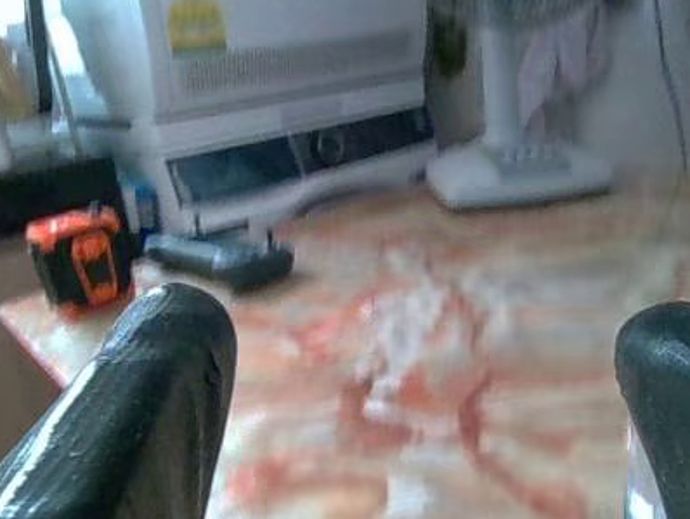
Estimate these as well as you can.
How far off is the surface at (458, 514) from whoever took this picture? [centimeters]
Depth: 34.7 cm.
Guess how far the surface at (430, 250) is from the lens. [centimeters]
Its depth is about 78.6 cm.
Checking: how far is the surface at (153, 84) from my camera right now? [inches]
41.8 in.
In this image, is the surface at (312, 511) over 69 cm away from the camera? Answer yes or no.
no
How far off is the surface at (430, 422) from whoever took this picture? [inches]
The camera is 17.2 in from the surface at (430, 422).
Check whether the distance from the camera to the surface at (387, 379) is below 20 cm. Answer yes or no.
no
